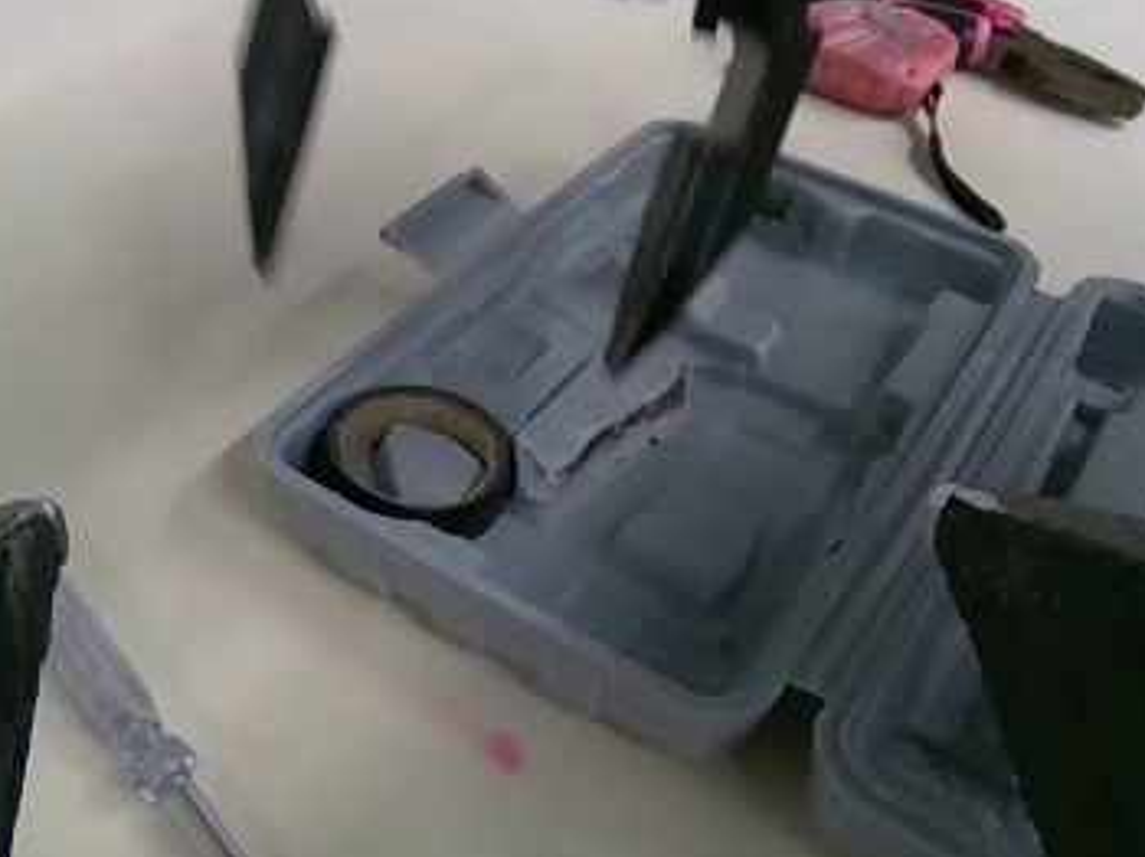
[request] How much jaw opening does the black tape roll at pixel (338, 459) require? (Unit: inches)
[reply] Somewhere near 1.6 in.
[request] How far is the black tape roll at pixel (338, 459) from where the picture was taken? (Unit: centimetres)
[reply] That's 26.6 cm.
